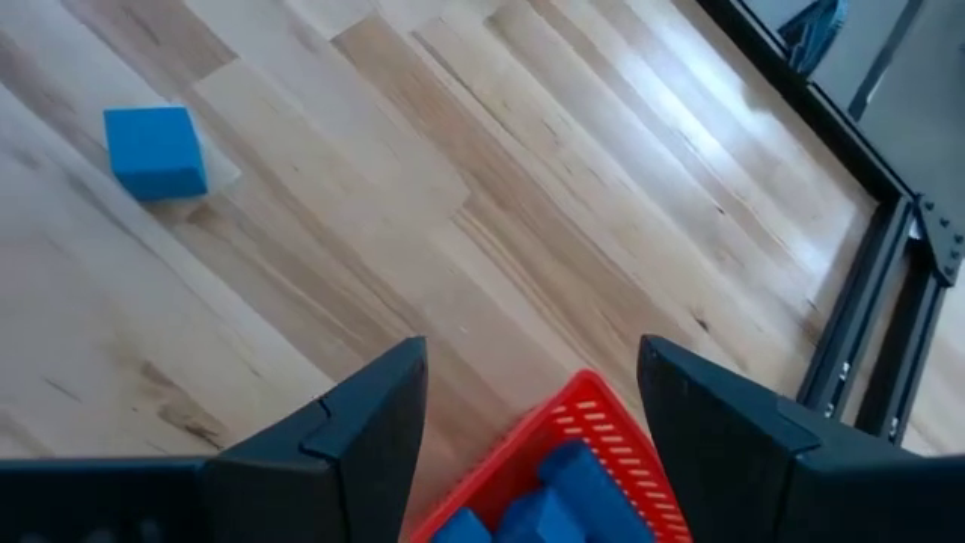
Say someone nudges the blue cube seen at (x=153, y=138) straight away from the middle of the picture. Would it slide right or left?
Answer:
left
Which side of the gripper, from the camera's view, would an incorrect description put the blue cube seen at (x=153, y=138) on, right or left?
Answer:
right
